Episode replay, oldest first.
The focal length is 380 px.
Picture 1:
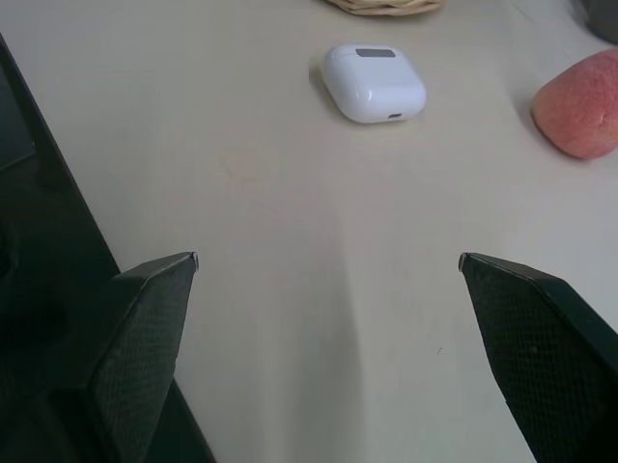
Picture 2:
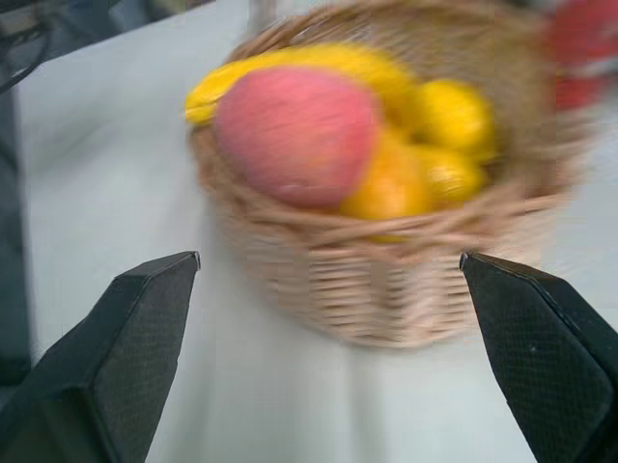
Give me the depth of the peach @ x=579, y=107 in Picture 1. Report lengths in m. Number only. 0.234
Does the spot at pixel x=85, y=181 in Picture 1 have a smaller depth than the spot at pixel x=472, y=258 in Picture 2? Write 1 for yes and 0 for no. 0
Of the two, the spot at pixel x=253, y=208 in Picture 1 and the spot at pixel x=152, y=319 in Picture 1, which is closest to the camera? spot at pixel x=152, y=319 in Picture 1
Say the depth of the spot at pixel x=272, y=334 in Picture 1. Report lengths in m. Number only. 0.135
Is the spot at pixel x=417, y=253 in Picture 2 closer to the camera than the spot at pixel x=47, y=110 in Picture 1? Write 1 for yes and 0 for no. 1
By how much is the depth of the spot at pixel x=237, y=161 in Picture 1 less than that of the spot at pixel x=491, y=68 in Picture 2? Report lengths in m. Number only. 0.065
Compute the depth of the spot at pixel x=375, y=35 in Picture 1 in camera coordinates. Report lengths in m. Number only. 0.263
